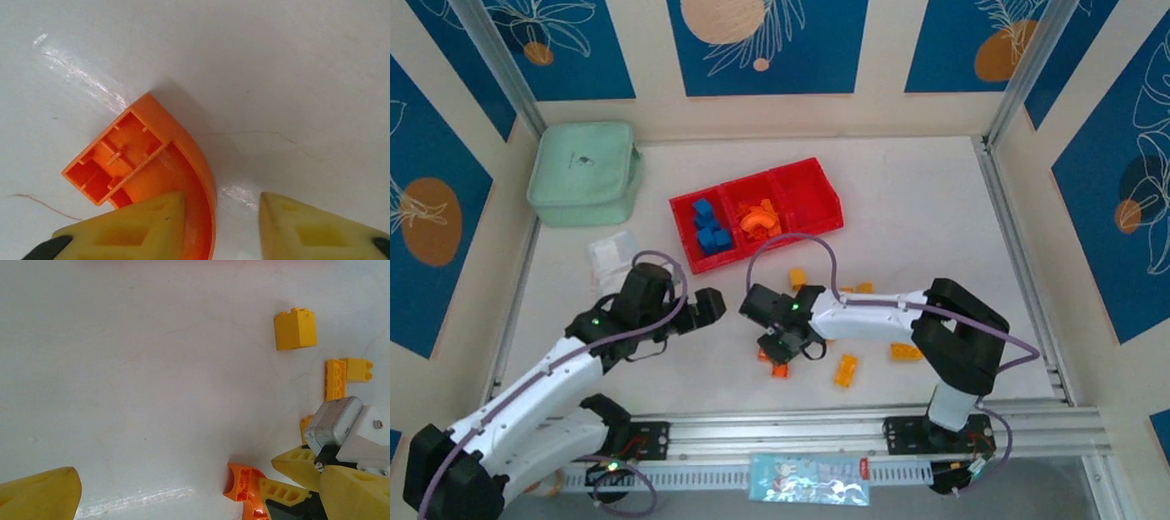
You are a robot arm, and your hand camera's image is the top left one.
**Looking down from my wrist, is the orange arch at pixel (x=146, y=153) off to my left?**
Yes

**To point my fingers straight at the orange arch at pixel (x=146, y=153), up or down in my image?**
Up

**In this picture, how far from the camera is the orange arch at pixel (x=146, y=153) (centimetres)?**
8.7 cm

